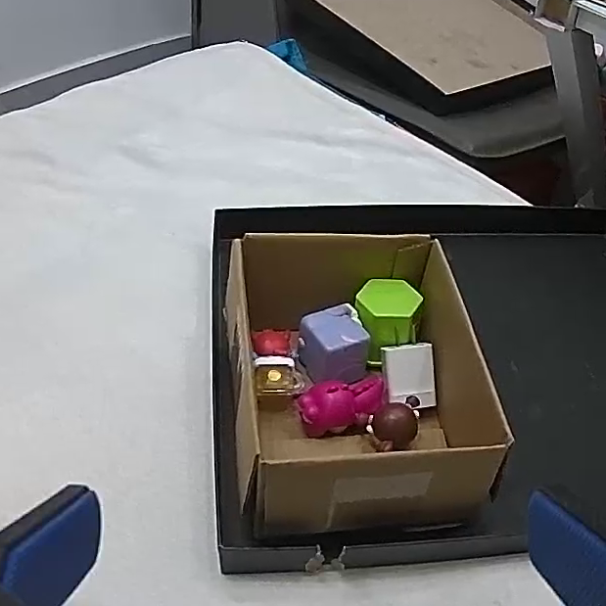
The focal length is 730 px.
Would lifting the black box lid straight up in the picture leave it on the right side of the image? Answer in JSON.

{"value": "yes"}

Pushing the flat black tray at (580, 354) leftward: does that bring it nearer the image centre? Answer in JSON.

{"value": "yes"}

